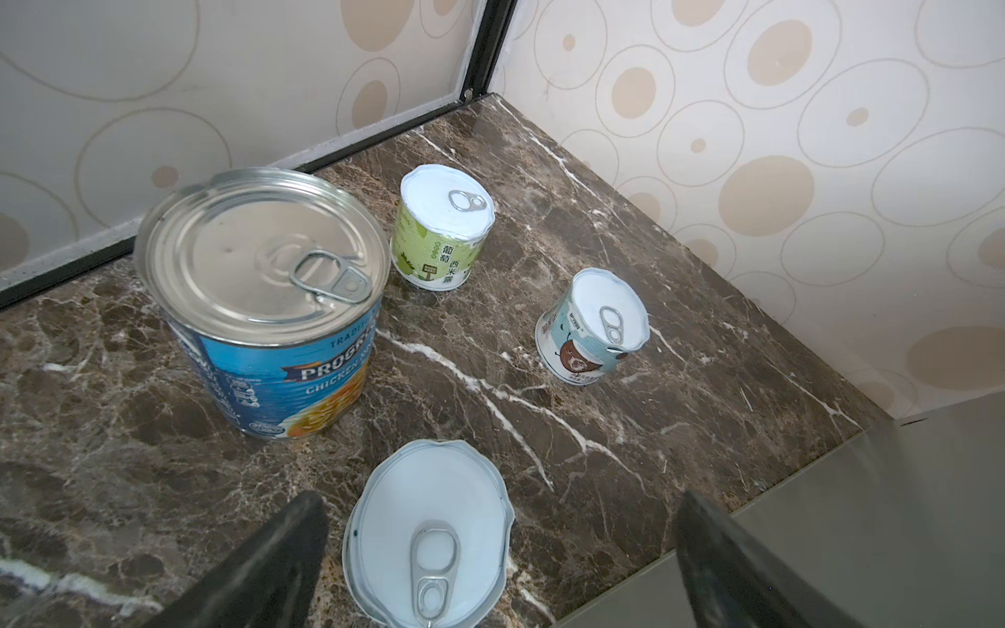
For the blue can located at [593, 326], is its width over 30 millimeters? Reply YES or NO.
YES
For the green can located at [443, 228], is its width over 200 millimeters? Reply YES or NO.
NO
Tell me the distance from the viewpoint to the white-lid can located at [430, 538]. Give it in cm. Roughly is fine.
16 centimeters
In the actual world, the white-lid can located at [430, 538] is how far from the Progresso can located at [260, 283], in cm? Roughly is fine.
12 centimeters
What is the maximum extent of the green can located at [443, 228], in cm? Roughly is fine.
10 centimeters
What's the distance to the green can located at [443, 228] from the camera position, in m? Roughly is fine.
0.26 meters
